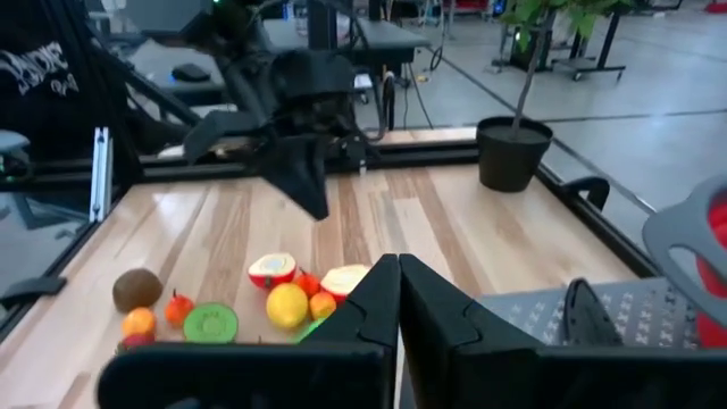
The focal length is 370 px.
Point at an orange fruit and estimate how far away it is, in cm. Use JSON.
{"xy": [140, 319], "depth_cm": 37.4}
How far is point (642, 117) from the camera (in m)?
3.383
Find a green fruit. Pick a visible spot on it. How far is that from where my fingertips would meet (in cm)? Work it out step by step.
Where the fingertips would meet: pixel (399, 269), depth ≈ 10.9 cm
Green fruit: pixel (210, 323), depth ≈ 36.1 cm
Forward = object depth − fingertip depth = 36.1 − 10.9 = 25.2 cm
Right of the fingertips ≈ -16.1 cm
Down from the fingertips ≈ 9.6 cm
Straight-line distance = √(forward² + right² + down²) = √(25.2² + (-16.1)² + 9.6²) = 31.4 cm
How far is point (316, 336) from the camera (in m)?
0.061
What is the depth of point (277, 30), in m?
1.196
